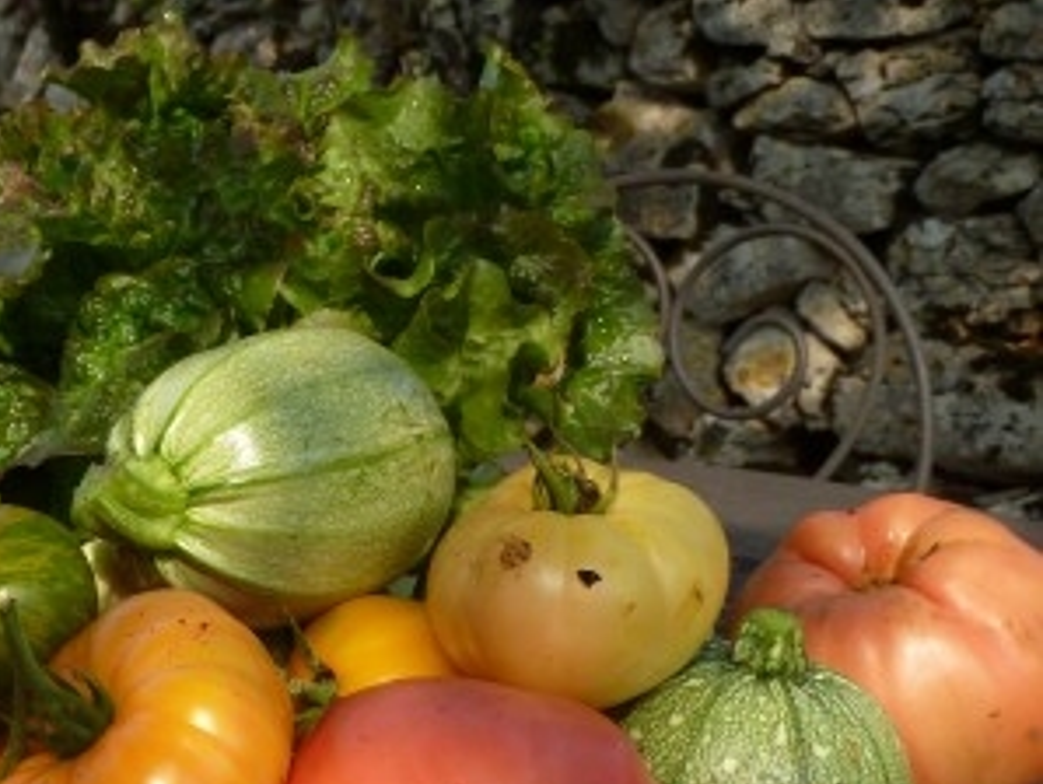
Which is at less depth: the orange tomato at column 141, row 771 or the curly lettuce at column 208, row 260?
orange tomato

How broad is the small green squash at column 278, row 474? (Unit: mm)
109

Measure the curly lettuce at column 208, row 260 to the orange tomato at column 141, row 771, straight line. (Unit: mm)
257

